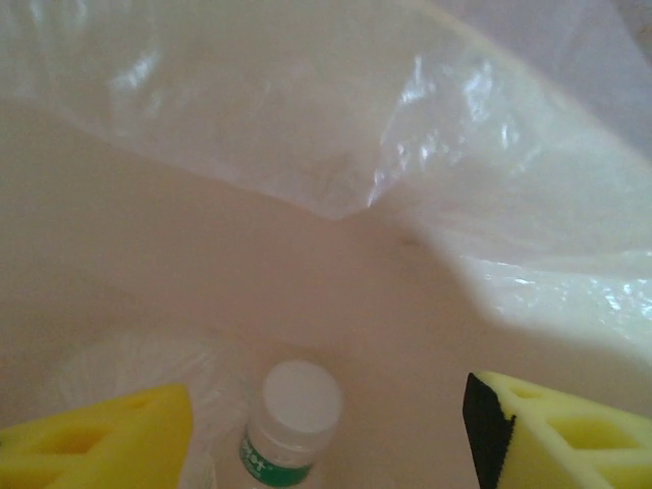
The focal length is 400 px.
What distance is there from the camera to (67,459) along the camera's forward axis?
61mm

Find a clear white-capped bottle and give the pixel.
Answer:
(293,423)

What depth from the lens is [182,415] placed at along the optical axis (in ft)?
0.303

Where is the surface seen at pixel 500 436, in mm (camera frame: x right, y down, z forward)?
(33, 35, 73)

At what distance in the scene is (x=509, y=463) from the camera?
0.070 meters

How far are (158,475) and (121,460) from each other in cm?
1.6

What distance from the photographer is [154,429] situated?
79 millimetres

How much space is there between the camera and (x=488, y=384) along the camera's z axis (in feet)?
0.266

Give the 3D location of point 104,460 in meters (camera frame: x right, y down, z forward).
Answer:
(-0.034, 0.034, 0.063)

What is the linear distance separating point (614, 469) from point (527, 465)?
0.039 feet

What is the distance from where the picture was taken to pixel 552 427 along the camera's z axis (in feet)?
0.220

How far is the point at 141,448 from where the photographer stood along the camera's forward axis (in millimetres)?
73

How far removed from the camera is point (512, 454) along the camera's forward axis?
69mm

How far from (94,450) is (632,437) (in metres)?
0.084
